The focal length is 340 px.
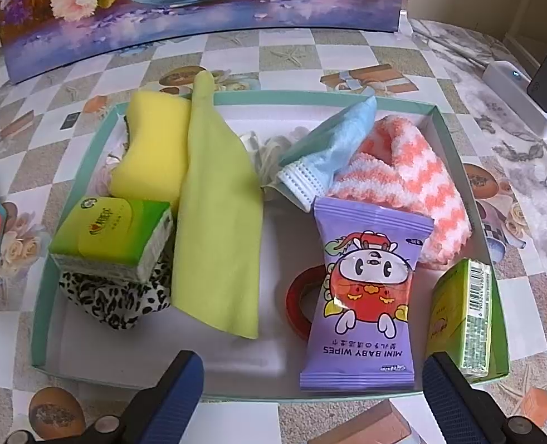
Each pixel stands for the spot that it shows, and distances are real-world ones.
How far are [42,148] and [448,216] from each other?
1.253 feet

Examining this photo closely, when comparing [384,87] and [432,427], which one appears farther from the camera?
[384,87]

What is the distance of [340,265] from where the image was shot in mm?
158

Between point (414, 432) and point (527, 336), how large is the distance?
0.11 m

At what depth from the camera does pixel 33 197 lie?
0.27 metres

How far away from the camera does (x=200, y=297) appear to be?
17.1cm

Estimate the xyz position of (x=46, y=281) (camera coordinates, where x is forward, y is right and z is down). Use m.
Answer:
(0.193, -0.155, 0.034)

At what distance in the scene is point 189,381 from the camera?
94mm

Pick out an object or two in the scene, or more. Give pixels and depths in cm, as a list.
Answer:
- shallow tray (45, 316): 18.5 cm

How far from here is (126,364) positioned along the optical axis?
0.19 metres

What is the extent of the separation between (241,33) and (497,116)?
324 millimetres

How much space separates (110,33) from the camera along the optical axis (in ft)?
1.25

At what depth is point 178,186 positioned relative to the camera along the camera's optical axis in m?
0.20

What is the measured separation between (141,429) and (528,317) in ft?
0.82

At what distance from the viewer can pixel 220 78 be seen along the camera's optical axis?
33.6 cm

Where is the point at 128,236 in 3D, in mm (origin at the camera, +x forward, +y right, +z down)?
(166, -75, 6)

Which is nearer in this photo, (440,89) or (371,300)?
(371,300)
